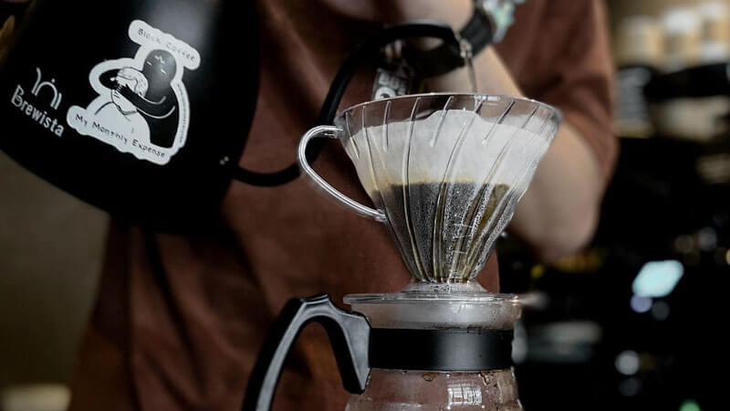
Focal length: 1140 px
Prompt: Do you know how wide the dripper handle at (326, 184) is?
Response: Roughly 30 millimeters

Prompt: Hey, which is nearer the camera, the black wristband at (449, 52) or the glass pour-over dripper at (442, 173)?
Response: The glass pour-over dripper

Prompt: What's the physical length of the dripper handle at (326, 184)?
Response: Roughly 61 millimeters

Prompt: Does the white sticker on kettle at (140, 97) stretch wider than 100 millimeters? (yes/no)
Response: No

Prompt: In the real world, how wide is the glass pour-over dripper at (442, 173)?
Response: Roughly 112 millimeters

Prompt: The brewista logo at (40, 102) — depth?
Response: Roughly 613 millimeters

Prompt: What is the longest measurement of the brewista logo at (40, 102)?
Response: Roughly 36 millimeters

